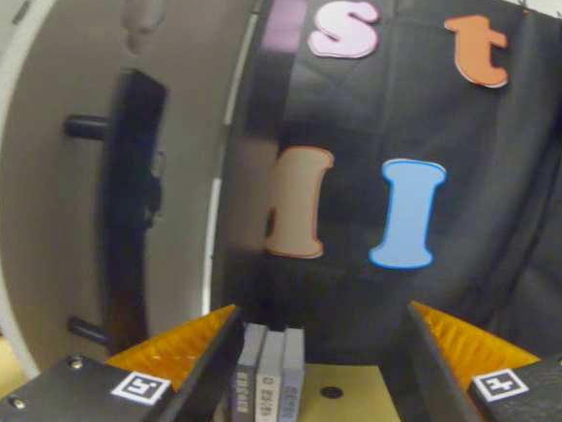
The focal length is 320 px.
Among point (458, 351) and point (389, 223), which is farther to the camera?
point (389, 223)

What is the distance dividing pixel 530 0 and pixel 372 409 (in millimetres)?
1550

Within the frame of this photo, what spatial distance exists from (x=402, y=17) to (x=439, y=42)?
13.3 cm

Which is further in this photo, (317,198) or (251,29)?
(317,198)

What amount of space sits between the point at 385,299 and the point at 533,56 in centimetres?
91.9

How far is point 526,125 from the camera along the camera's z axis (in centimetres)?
61.0

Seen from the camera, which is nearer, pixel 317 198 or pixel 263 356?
pixel 263 356

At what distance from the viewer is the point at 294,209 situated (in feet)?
2.53

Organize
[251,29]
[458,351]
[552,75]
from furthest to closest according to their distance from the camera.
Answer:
[552,75] → [251,29] → [458,351]

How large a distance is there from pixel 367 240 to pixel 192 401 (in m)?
0.73

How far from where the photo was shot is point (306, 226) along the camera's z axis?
0.78 meters

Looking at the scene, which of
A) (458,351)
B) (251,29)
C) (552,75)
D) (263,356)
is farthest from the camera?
(552,75)

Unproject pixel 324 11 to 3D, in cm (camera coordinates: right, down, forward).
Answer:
(10.5, -64.1, 70.6)

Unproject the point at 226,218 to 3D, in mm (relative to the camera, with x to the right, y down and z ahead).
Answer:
(-53, 9, 303)

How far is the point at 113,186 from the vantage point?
9.9cm

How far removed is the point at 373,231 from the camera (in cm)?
76.2

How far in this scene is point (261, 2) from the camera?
27.4cm

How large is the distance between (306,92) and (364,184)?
306 millimetres

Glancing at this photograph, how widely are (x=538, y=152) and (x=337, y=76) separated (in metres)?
0.60

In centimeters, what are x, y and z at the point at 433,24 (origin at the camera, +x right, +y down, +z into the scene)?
(41.4, -58.8, 64.1)

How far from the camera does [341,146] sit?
2.425 ft

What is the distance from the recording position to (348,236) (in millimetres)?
773

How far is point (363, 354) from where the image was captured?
823 mm
